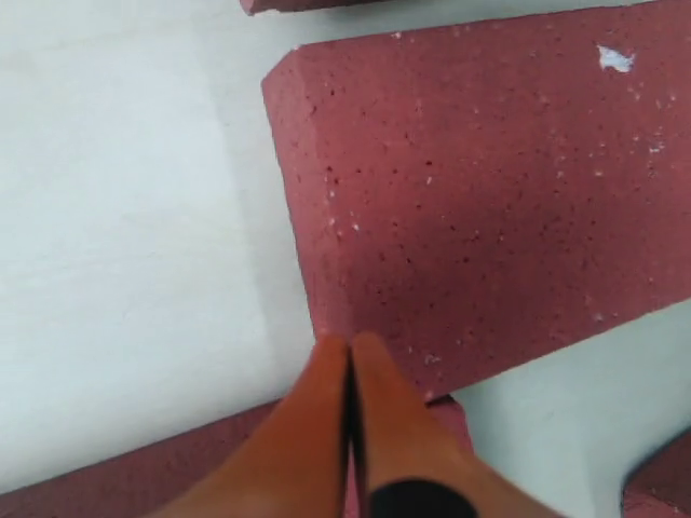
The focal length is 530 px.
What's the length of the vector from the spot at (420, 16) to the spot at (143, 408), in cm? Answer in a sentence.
Taking depth into account, the spot at (420, 16) and the spot at (143, 408) are 18.8 centimeters apart.
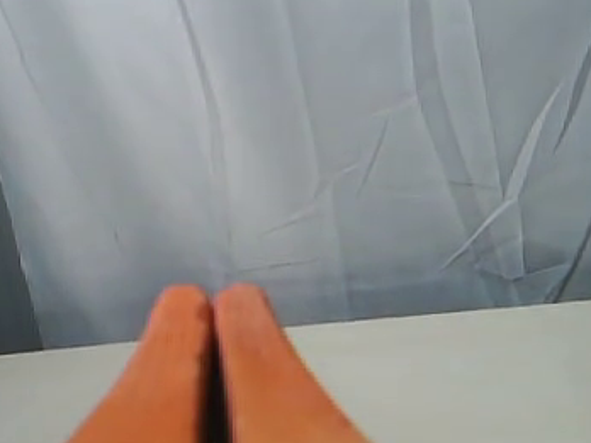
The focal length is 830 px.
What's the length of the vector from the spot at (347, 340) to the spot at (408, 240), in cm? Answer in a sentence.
Taking depth into account, the spot at (347, 340) and the spot at (408, 240) are 11.6 centimeters apart.
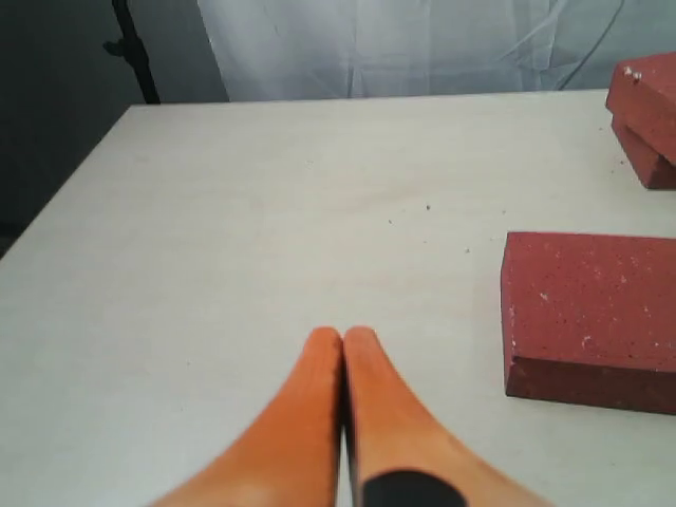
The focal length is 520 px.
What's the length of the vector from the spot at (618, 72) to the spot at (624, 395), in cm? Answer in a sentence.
Taking depth into account, the spot at (618, 72) and the spot at (624, 395) are 30.6 centimeters apart.
